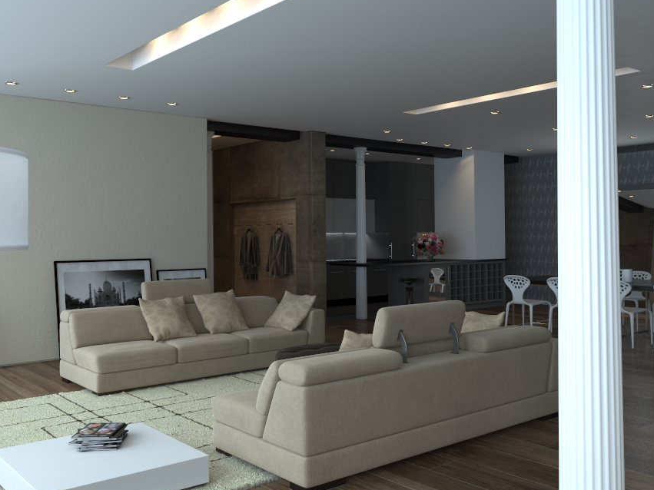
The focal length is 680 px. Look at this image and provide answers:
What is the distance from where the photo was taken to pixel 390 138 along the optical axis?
1115 centimetres

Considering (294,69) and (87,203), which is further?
(87,203)

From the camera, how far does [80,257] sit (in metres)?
8.05

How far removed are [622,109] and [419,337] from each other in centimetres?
572

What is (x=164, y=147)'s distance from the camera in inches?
343

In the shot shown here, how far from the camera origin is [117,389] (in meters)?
6.07

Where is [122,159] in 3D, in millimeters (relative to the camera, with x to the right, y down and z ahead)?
(-2515, -1055, 8372)

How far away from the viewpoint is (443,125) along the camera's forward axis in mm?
9853

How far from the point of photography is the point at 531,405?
4.99m

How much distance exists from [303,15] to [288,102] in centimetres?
321

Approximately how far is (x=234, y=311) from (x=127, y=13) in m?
3.48

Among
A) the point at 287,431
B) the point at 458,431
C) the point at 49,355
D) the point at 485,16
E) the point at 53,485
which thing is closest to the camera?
the point at 53,485

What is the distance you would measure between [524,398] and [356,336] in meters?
1.45

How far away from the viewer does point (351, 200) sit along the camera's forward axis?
14334 mm

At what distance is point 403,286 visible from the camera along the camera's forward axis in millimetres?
12307

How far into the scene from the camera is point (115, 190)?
8.32m

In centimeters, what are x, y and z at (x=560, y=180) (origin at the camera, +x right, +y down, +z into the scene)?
(69, -19, 201)

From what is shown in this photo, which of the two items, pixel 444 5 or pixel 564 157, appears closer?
pixel 564 157

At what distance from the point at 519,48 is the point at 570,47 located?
4.10 m

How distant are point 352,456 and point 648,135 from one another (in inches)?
364

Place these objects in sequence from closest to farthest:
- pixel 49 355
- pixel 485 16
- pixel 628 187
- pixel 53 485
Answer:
1. pixel 53 485
2. pixel 485 16
3. pixel 49 355
4. pixel 628 187

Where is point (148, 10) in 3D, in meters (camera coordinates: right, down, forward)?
(-1.25, -1.65, 4.74)

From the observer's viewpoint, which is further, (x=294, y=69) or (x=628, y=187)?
(x=628, y=187)
